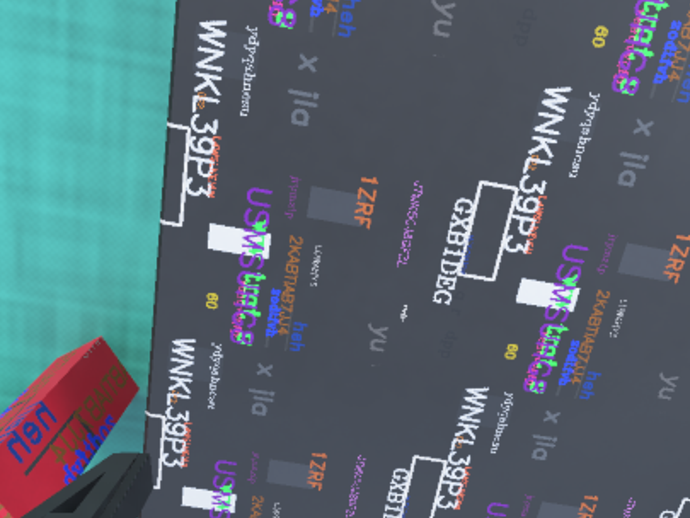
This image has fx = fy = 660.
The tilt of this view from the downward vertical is 18 degrees.
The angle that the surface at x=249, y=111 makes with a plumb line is 90 degrees.
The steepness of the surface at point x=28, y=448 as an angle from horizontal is 90 degrees.
